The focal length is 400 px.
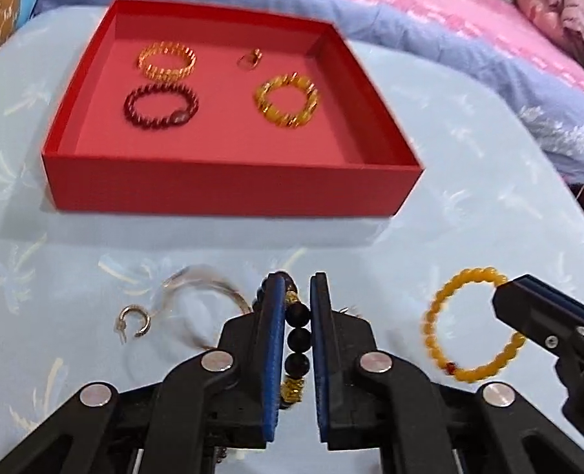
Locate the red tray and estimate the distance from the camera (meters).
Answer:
(231, 184), 0.229 meters

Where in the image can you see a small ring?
(248, 59)

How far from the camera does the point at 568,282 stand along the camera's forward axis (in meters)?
0.305

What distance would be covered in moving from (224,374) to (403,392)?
34mm

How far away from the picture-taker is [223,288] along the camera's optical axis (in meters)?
0.229

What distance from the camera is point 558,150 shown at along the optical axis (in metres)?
0.631

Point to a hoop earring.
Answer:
(134, 323)

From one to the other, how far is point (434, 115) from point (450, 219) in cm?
15.9

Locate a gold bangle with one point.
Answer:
[167,61]

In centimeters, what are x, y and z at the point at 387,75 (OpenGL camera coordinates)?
(11.8, 19.4, -44.4)

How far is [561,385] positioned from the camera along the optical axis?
237 mm

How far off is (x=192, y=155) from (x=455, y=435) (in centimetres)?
26.1

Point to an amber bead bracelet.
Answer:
(287, 101)

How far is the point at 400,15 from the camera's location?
1.721 feet

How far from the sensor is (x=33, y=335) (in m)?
0.177

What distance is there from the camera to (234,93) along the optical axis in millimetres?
343

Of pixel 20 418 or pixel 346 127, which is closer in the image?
pixel 20 418

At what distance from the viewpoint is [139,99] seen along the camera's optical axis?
0.305m

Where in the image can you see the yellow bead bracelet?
(474,323)

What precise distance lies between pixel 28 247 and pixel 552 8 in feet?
4.454

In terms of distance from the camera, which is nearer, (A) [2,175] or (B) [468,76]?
(A) [2,175]

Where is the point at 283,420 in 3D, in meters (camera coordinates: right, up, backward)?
(-0.005, -0.096, -0.191)

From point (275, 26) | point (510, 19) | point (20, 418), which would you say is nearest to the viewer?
point (20, 418)
